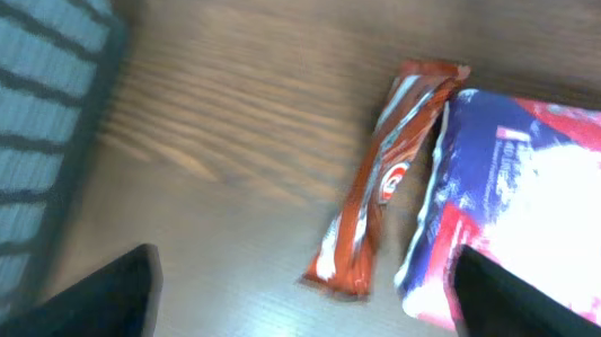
Q: Sideways, where's the brown snack bar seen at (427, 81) compared to the fingertips? Tell me briefly.
A: From here, 84 mm right.
Q: How much does the wrist need to advance for the fingertips to be even with the brown snack bar? Tell me briefly.
A: Roughly 165 mm ahead of the tips.
